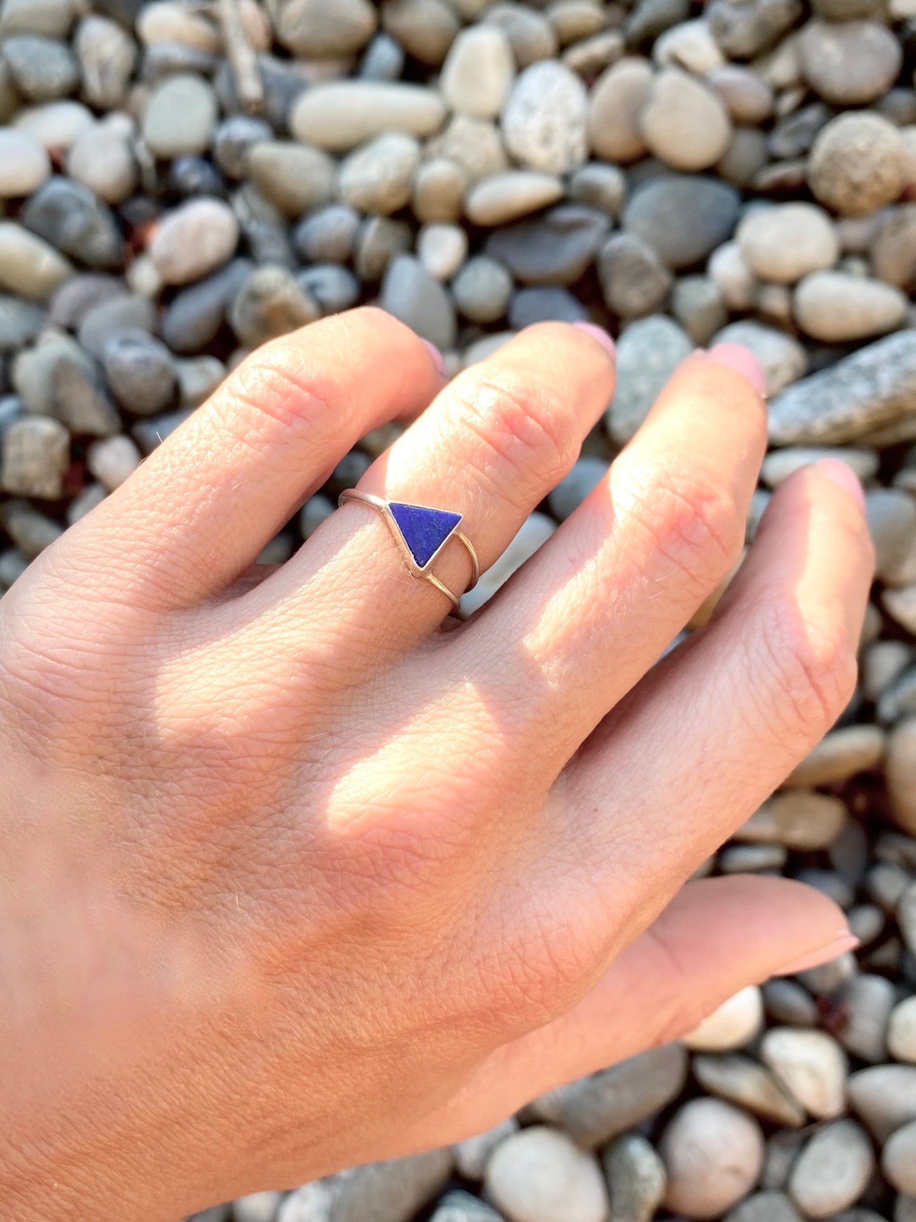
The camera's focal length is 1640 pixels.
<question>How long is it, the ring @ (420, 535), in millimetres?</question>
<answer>My estimate is 20 millimetres.</answer>
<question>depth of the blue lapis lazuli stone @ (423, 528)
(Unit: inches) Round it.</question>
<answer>8 inches or so.</answer>
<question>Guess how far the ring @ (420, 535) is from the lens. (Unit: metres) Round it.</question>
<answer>0.21 metres from the camera.</answer>
